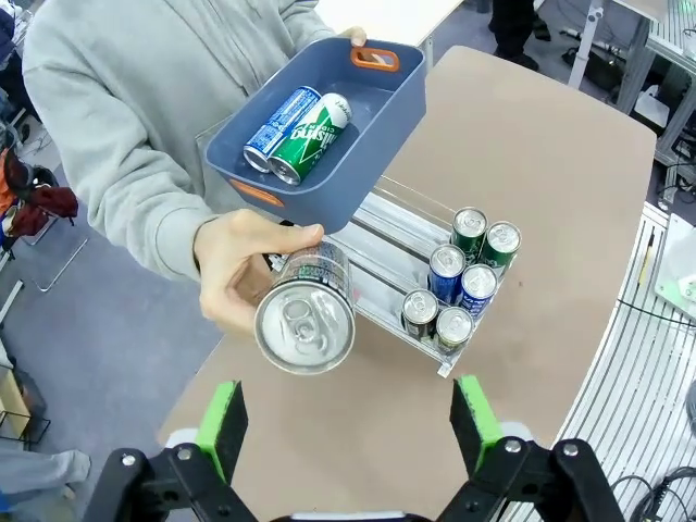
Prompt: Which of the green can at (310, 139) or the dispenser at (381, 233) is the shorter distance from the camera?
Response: The green can

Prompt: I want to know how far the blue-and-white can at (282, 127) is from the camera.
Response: About 49.0 cm

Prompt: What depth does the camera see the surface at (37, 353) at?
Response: About 176.7 cm

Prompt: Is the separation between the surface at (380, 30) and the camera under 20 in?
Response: Nope

